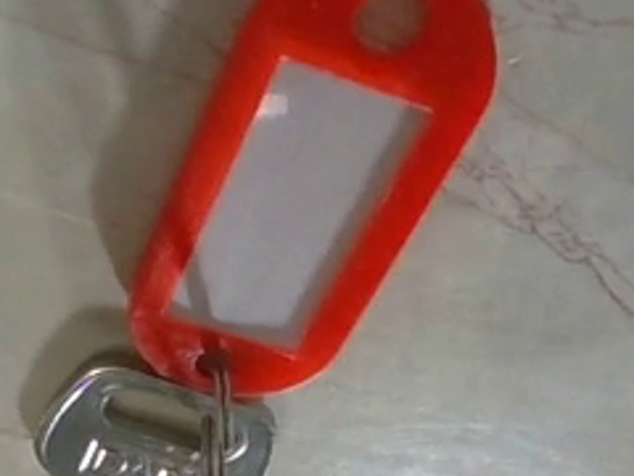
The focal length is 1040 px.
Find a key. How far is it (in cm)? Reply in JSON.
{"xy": [120, 432], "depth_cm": 11.4}
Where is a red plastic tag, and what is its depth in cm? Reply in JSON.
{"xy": [326, 146], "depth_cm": 9.3}
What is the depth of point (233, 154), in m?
0.09
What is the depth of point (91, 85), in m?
0.09
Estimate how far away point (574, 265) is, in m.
0.10
